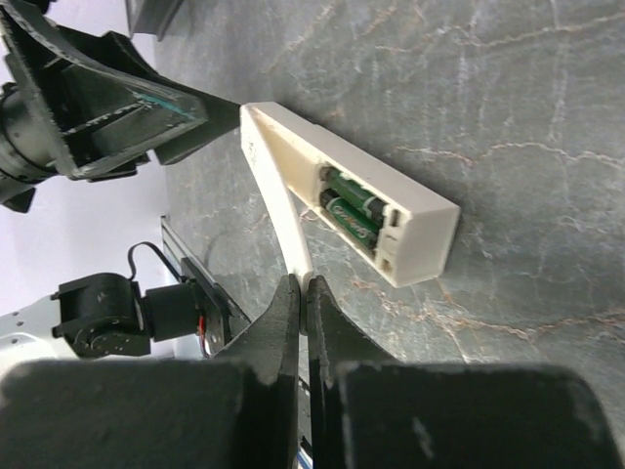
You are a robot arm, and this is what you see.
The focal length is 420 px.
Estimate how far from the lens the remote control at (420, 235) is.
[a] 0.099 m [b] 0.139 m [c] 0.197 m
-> [b] 0.139 m
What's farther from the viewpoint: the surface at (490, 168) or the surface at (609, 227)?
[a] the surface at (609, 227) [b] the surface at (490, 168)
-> [b] the surface at (490, 168)
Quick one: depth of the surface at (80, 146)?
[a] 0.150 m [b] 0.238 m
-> [b] 0.238 m
